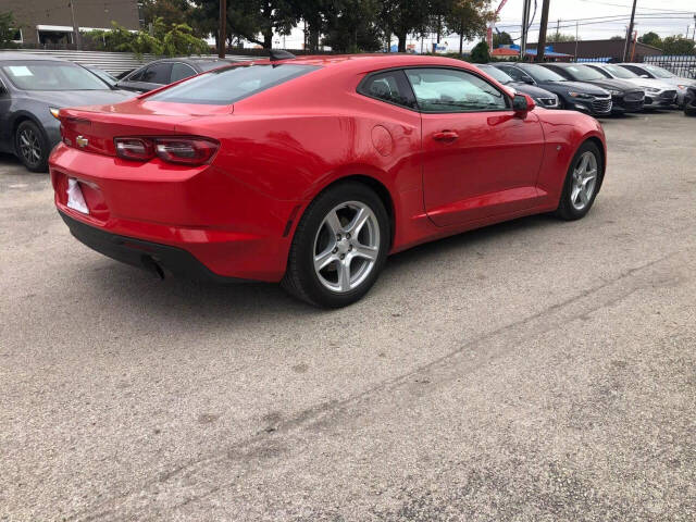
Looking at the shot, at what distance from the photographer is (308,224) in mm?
3369

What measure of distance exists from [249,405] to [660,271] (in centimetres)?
313

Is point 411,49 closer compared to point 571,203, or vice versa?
point 571,203

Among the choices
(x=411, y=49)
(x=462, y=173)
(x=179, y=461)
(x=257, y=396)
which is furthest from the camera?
(x=411, y=49)

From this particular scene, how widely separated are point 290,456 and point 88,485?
0.71 metres

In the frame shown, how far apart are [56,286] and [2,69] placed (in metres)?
5.64

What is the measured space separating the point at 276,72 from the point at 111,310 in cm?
174

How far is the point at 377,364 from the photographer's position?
3.04 meters

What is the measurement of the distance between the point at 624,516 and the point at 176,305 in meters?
2.64

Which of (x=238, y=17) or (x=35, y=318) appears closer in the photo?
(x=35, y=318)

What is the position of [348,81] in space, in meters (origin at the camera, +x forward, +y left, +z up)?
(3.74, 0.00, 1.07)

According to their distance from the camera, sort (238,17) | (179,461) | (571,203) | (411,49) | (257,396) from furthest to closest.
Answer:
(411,49), (238,17), (571,203), (257,396), (179,461)

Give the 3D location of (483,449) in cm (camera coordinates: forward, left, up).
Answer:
(238, -51, -71)

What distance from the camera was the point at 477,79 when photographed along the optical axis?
4613 mm

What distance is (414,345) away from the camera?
325cm

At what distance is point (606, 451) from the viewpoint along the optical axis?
237 centimetres

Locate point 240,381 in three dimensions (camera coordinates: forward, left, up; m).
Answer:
(2.90, 0.49, -0.55)

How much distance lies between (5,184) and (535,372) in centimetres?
649

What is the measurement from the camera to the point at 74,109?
3.68 meters

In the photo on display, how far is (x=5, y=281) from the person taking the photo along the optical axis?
4.14 metres

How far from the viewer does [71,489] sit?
2160 millimetres

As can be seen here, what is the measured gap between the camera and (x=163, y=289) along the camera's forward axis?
3990 millimetres

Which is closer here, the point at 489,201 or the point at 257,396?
the point at 257,396
